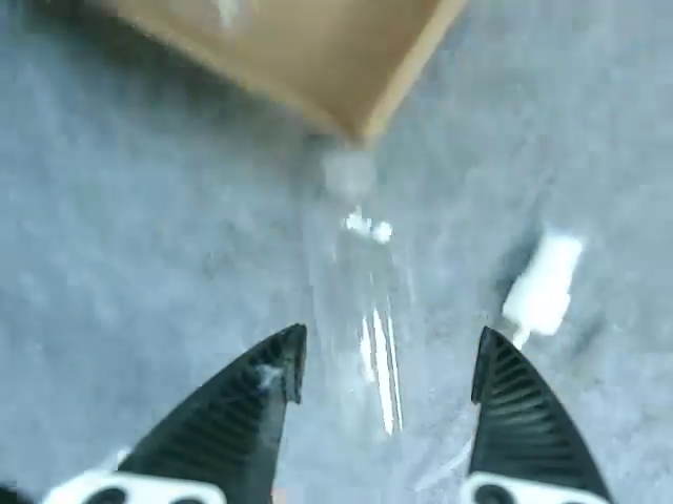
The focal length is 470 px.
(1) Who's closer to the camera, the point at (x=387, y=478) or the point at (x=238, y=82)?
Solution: point at (x=238, y=82)
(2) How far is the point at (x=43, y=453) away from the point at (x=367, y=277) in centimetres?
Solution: 17.5
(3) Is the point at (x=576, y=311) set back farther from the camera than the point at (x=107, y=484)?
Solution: yes
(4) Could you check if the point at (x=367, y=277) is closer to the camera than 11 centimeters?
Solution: no
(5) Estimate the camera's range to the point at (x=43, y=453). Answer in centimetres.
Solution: 22.4
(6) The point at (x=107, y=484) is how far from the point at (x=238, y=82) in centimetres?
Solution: 14.5
